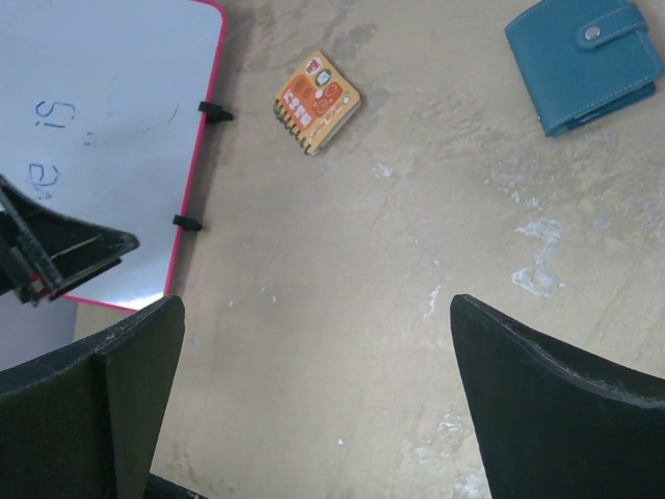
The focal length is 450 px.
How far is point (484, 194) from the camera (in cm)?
37.3
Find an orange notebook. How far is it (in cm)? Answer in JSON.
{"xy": [317, 101], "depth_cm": 49.2}
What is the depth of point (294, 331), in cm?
47.7
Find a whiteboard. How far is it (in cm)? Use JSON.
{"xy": [90, 78], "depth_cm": 57.0}
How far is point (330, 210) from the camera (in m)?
0.472
